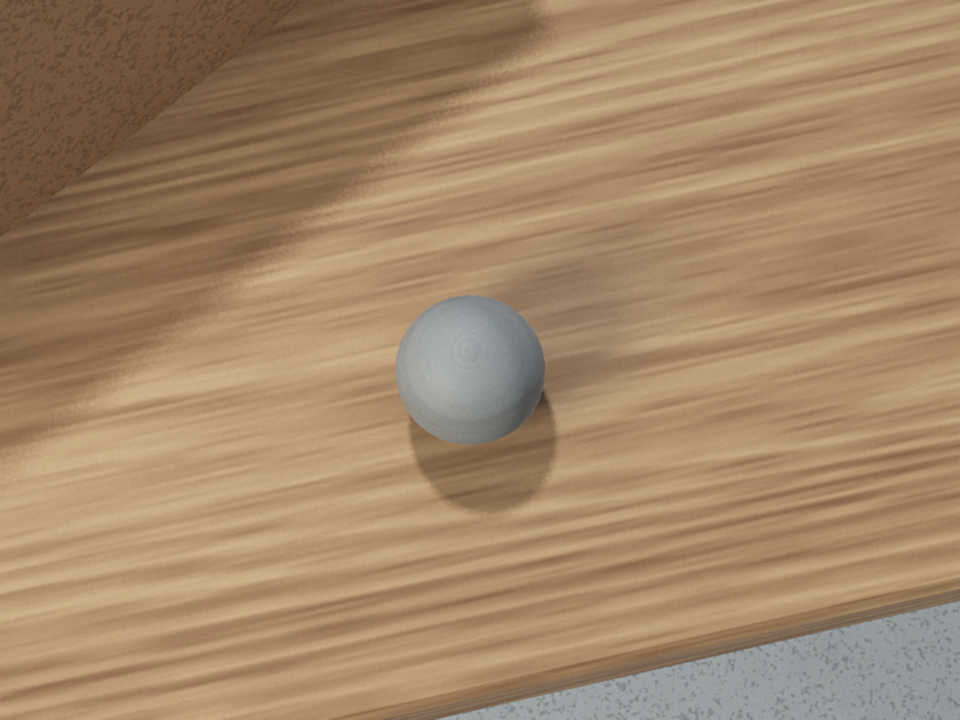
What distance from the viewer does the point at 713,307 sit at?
14.83 inches

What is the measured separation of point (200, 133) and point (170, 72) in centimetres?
1.6

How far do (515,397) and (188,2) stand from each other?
0.098 metres

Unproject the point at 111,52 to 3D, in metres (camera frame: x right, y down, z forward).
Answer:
(-0.069, -0.058, 0.355)

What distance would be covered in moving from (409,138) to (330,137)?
1.6 cm

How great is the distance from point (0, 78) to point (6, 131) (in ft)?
0.060

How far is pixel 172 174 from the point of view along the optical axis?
0.386 meters

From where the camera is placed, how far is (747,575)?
1.189 feet

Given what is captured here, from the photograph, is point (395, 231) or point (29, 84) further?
point (395, 231)

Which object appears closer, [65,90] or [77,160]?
[65,90]

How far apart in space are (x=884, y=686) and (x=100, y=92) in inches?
29.50

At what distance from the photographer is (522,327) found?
352 millimetres

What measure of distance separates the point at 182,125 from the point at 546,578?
0.120 metres

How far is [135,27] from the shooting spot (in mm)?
354

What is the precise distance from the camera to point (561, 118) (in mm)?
388

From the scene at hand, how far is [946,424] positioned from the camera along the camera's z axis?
370 millimetres

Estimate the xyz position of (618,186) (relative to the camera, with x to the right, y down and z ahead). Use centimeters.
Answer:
(2.8, -3.5, 38.4)

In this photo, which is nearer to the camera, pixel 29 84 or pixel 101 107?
pixel 29 84

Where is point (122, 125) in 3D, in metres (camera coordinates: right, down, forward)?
(-0.072, -0.047, 0.381)

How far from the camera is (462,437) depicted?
35.3 centimetres

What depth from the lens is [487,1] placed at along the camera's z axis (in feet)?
1.297
